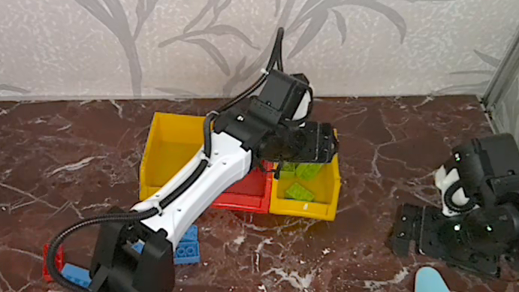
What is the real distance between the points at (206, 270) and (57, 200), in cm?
32.4
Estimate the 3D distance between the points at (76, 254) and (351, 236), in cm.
50.0
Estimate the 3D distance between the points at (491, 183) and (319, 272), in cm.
44.0
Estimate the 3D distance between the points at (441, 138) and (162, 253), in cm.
78.4
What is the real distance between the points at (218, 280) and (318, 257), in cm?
18.5
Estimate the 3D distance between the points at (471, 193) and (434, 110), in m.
0.66
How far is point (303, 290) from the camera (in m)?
0.95
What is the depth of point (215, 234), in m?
1.02
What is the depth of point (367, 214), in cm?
104.6
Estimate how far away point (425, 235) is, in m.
0.68
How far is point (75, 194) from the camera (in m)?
1.08
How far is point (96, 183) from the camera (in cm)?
109.0
